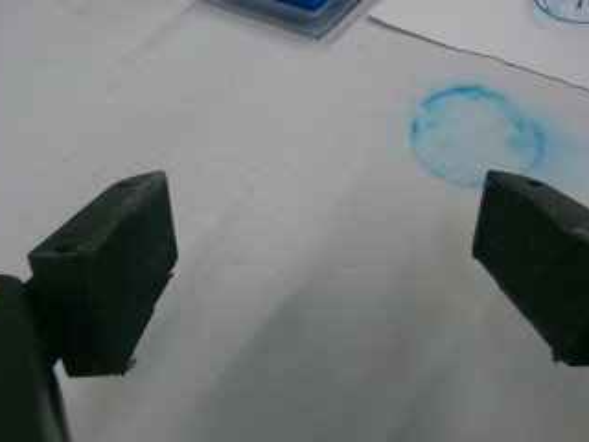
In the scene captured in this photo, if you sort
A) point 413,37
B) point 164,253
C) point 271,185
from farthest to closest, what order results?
point 413,37 > point 271,185 > point 164,253

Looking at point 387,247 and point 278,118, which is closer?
point 387,247

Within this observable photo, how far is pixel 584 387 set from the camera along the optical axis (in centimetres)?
9.6

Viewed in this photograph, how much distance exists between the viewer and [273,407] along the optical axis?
10.7 centimetres

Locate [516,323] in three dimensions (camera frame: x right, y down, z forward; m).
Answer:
(0.061, 0.028, 0.107)

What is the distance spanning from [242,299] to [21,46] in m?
0.223

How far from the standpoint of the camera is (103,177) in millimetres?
166

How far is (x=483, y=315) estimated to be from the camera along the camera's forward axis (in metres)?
0.109

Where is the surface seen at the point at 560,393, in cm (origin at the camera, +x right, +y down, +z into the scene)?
(6.6, 4.3, 9.6)

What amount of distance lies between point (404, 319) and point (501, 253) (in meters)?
0.035

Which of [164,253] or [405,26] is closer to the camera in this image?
[164,253]

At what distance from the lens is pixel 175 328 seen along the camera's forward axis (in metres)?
0.125

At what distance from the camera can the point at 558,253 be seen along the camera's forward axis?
7.3 cm

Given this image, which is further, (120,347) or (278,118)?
(278,118)

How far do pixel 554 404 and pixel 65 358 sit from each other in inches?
4.30

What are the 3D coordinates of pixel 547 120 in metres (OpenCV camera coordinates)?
(0.090, -0.036, 0.139)

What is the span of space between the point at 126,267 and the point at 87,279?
12 mm

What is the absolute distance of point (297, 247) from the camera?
0.132m

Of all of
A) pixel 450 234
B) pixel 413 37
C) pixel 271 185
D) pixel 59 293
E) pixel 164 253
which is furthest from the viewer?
pixel 413 37

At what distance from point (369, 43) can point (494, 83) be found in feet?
0.191

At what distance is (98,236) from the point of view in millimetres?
71

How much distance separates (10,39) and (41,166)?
12.6 cm

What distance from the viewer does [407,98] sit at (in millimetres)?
157
